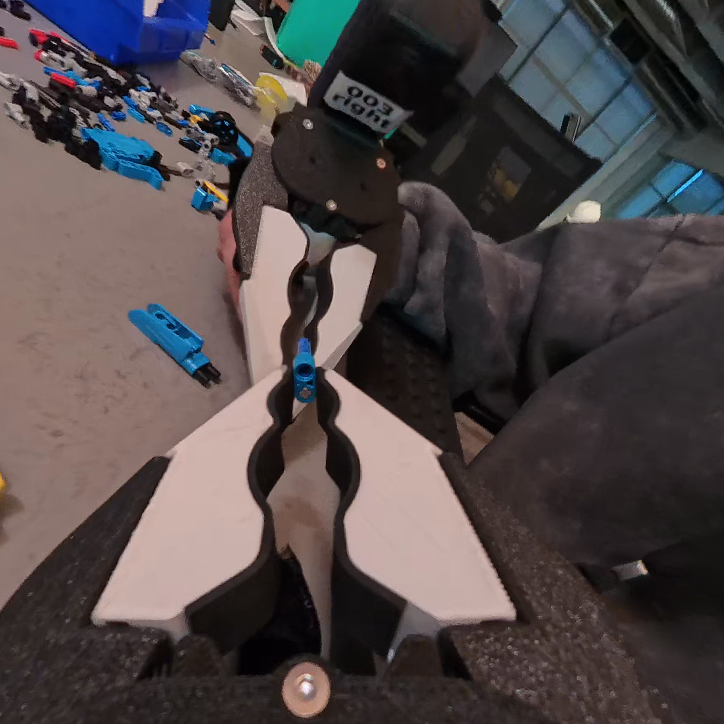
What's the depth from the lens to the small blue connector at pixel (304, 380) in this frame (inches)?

Approximately 5.4 inches

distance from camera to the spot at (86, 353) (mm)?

Approximately 189 millimeters

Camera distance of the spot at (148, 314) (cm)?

Approximately 21.7 centimeters

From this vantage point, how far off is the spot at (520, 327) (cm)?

Approximately 42.0 centimeters

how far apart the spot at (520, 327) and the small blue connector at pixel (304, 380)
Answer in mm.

Approximately 328 millimeters

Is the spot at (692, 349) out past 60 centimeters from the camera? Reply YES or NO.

NO

